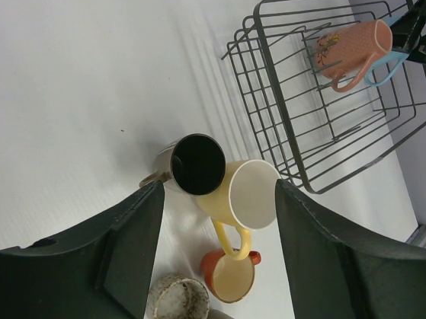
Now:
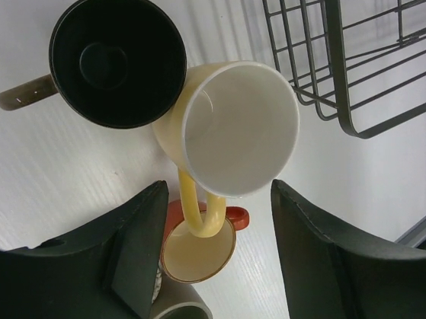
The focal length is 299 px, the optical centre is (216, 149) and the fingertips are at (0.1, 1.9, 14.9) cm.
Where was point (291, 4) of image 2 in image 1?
[267, 125]
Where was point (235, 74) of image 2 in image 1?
[247, 166]
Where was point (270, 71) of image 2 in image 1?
[266, 163]
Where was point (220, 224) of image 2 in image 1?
[247, 251]
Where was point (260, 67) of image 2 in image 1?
[261, 161]
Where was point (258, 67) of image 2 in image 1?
[260, 161]
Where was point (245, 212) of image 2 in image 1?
[257, 253]
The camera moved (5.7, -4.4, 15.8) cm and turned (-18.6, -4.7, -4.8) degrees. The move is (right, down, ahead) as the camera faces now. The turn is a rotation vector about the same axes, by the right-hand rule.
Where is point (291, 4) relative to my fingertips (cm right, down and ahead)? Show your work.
Match in image 1: (267, 125)
Lens distortion: small
Corrected for the turn = (267, 125) rotated by (18.6, 4.7, 4.8) degrees = (305, 26)
Disparity in y = 26 − 4 = 22 px
Pixels from centre = 26 − 149 = -123 px
Depth = (focal length × move down − pixels from centre × move ahead) / disparity = (299 × (-4.4) − (-123) × 15.8) / 22 = (-1315.6 − (-1943.4)) / 22 = 627.8 / 22 = 28.5 cm
Right of the camera ≈ 7.2 cm
Down from the camera ≈ -14.0 cm
From the fingertips = (right, down, depth) − fingertips = (7.2, -14.0, 28.5) − (0.1, 1.9, 14.9) = (7.1, -15.9, 13.6) cm
If I closed now, would that point be between the fingertips? no
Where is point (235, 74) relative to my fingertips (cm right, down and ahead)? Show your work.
Match in image 1: (247, 166)
Lens distortion: small
Corrected for the turn = (247, 166) rotated by (18.6, 4.7, 4.8) degrees = (276, 70)
Disparity in x = 276 − 235 = 41 px
Pixels from centre = 276 − 216 = 60 px
Depth = (focal length × move right − pixels from centre × move ahead) / disparity = (299 × 5.7 − 60 × 15.8) / 41 = (1704.3 − 948) / 41 = 756.3 / 41 = 18.4 cm
Right of the camera = (x − centre x) × depth / focal length = (235 − 216) × 18.4 / 299 = 1.2 cm
Down from the camera = (y − centre y) × depth / focal length = (74 − 149) × 18.4 / 299 = -4.6 cm
From the fingertips = (right, down, depth) − fingertips = (1.2, -4.6, 18.4) − (0.1, 1.9, 14.9) = (1.1, -6.5, 3.5) cm
If I closed now, would that point be between the fingertips? no
